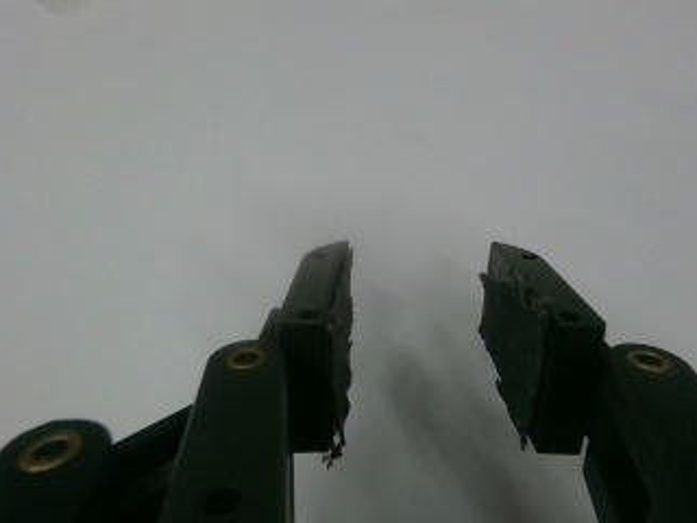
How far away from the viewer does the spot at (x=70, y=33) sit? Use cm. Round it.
24 centimetres
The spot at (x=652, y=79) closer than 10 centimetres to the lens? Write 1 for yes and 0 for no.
0
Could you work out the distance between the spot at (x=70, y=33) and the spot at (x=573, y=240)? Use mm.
252 millimetres
